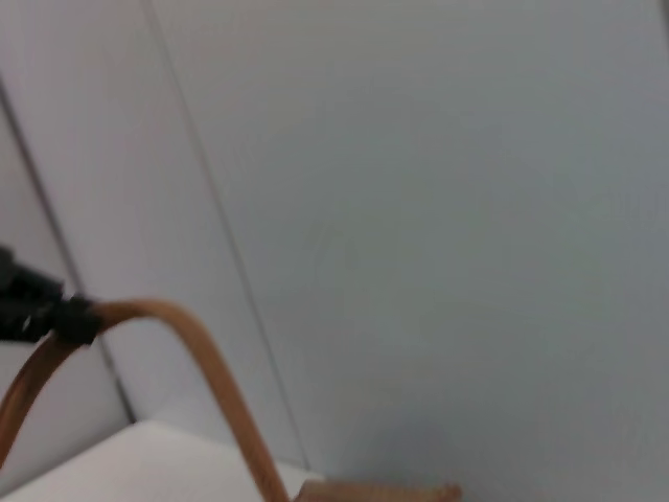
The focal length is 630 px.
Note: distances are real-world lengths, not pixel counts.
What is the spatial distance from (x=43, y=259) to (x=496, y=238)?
69.0cm

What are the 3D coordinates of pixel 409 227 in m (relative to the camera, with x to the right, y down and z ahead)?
(0.045, -0.017, 0.420)

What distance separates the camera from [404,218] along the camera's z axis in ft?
1.380

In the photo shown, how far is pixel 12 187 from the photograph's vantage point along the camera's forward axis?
833 mm

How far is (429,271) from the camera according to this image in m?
0.422

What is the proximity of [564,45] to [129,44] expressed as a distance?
42.0 centimetres

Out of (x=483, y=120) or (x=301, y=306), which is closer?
(x=483, y=120)

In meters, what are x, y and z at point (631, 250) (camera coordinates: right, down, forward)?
(0.146, -0.001, 0.322)

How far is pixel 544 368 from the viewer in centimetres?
38.5

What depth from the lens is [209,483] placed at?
2.099 ft

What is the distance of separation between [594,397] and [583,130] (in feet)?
0.510

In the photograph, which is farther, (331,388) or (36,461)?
(36,461)

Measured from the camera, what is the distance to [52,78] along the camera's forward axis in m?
0.724

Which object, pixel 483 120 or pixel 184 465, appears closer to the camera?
pixel 483 120

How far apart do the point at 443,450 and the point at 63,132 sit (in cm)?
56.9

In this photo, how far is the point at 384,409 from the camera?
1.668 ft

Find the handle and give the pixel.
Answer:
[215, 383]

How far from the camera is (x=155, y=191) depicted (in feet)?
2.120
